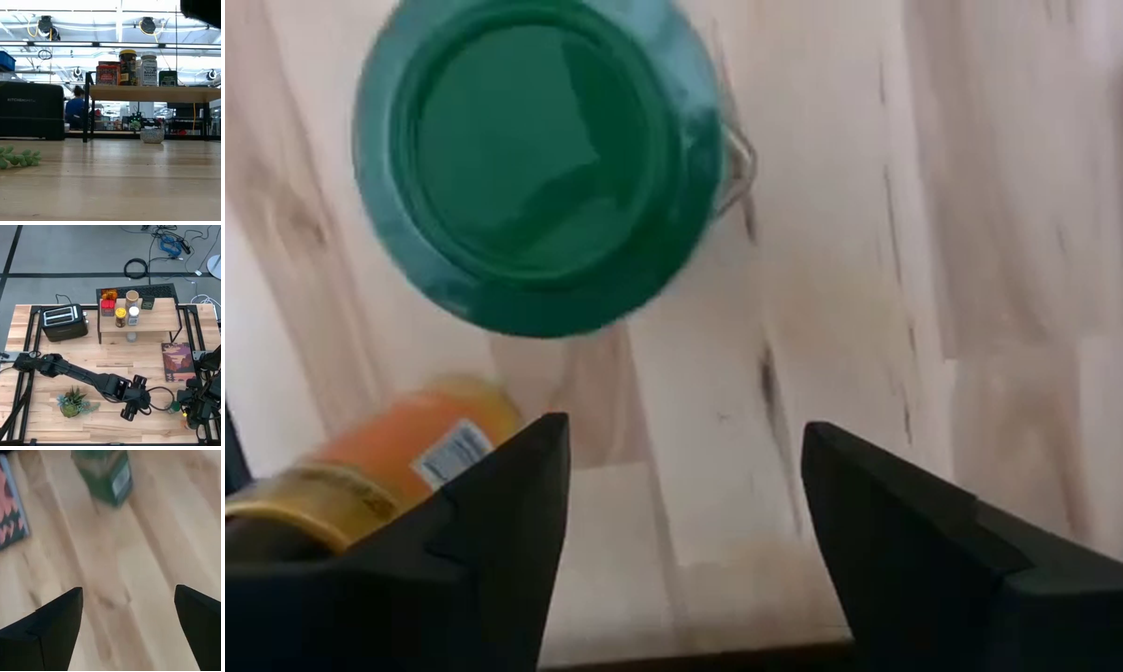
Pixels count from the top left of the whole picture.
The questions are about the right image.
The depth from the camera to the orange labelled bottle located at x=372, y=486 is 4.9 inches.
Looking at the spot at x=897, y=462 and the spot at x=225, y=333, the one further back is the spot at x=225, y=333.
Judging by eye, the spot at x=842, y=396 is 7.2 inches from the camera.
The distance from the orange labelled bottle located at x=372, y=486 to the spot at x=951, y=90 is 6.8 inches.
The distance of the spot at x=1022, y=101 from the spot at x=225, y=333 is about 9.7 inches.
